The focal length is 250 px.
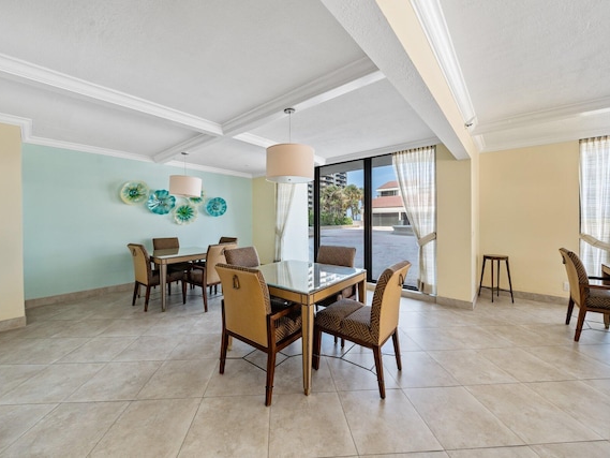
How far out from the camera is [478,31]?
1.69 meters

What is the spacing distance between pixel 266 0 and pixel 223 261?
10.3 feet

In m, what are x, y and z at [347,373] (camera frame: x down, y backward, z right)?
(1.19, -2.10, 0.34)

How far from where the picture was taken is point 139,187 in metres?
4.38

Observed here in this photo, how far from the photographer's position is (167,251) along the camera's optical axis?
4.01 metres

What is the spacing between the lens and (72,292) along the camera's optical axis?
374 cm

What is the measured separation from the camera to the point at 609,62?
206 centimetres

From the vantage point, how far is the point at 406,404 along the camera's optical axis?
176cm

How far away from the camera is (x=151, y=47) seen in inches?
67.1

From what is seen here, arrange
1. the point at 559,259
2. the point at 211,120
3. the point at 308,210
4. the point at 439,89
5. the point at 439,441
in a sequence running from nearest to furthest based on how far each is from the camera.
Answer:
1. the point at 439,441
2. the point at 439,89
3. the point at 211,120
4. the point at 559,259
5. the point at 308,210

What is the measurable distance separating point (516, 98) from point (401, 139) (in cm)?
140

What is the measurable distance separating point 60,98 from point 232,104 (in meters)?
1.67

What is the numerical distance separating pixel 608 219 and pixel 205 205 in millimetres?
6417

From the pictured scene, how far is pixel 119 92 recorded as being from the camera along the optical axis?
7.42 feet

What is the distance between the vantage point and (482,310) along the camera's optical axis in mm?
3536

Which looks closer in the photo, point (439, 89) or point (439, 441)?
point (439, 441)

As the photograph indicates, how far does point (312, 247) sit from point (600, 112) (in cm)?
439

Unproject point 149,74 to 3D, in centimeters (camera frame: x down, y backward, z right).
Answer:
(-127, -201, -129)

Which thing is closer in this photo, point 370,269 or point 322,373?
point 322,373

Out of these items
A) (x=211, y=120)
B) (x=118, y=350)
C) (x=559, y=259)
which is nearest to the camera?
(x=118, y=350)

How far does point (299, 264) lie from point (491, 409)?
1.97 metres

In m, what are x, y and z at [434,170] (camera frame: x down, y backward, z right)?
(-0.87, -3.85, 1.90)

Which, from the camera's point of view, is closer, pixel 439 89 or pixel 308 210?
pixel 439 89
